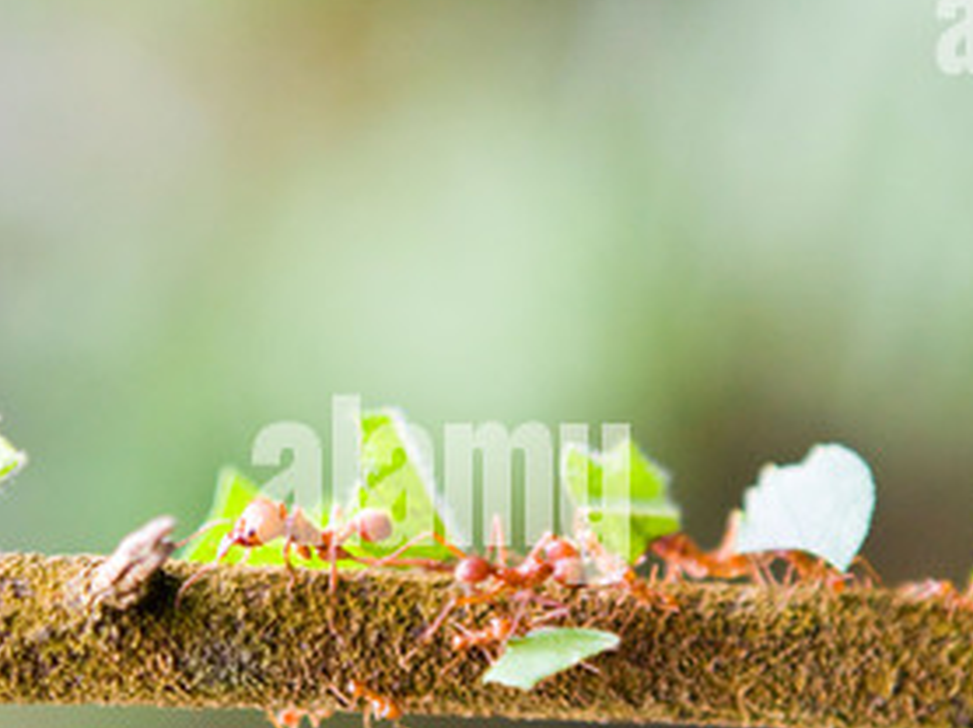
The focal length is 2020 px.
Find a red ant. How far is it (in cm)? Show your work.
Position in the image: (299, 533)
Endpoints: (190, 537), (390, 533)
Size in pixels = √((390 - 190)² + (537 - 533)²) = 200 px
Real size ≈ 1.1 cm
Distance from the camera = focal length · real size / size in pixels = 2020 · 1.1 / 200 = 11.1 cm
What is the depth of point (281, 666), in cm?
11.0
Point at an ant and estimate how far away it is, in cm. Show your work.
Position in the image: (747, 565)
Endpoints: (649, 547), (876, 579)
Size in pixels = √((876 - 649)² + (579 - 547)²) = 229 px
Real size ≈ 1.4 cm
Distance from the camera = focal length · real size / size in pixels = 2020 · 1.4 / 229 = 12.3 cm
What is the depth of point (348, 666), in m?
0.110
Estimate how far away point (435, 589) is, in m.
0.110
